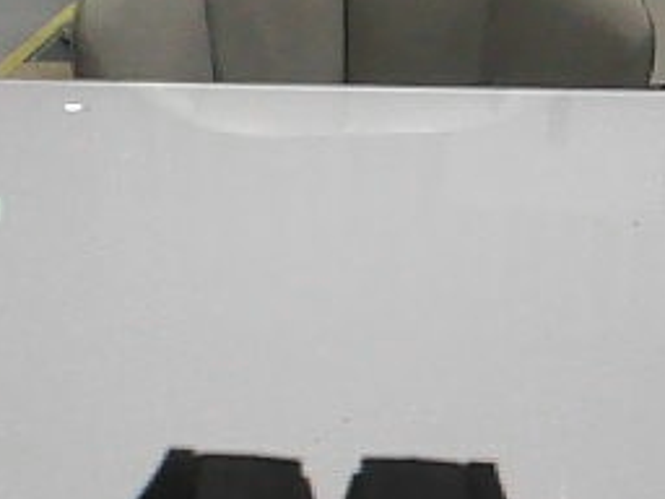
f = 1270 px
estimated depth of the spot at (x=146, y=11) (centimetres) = 106.3
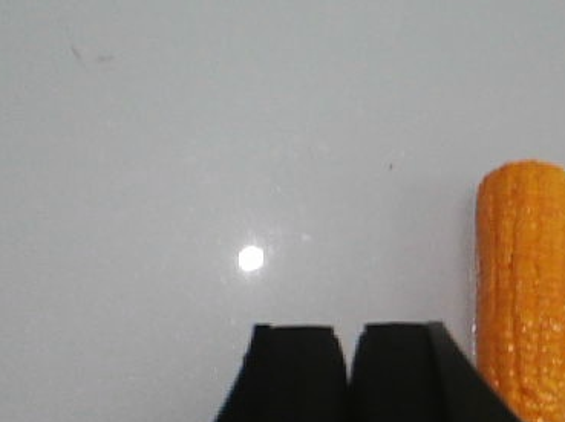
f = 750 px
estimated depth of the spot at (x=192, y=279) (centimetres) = 37.6
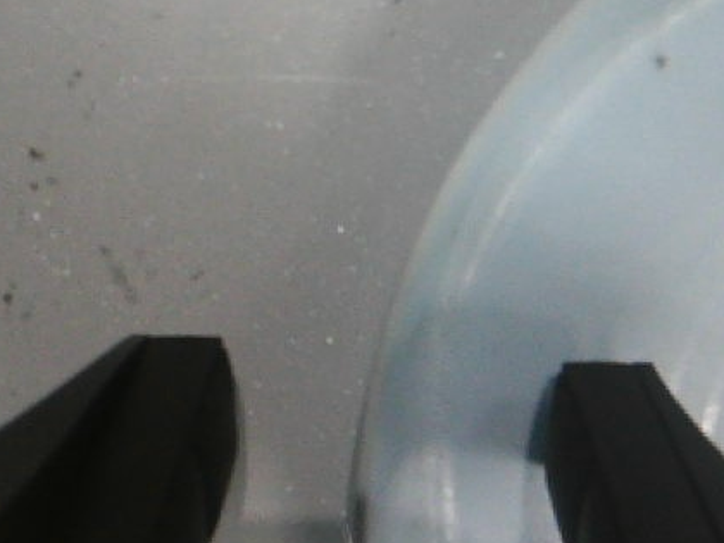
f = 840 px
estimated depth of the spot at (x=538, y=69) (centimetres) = 12.4
